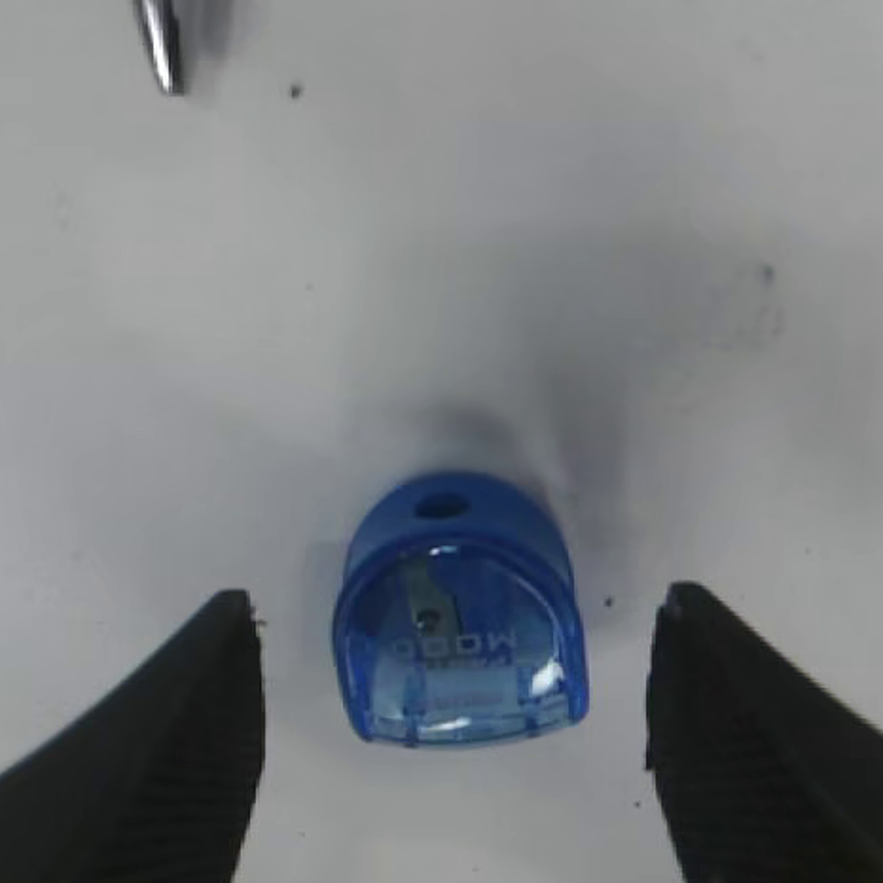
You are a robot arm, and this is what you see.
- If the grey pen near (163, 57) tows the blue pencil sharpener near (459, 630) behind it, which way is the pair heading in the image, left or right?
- Left
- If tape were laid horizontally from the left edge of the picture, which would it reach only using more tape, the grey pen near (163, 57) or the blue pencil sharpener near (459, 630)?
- The blue pencil sharpener
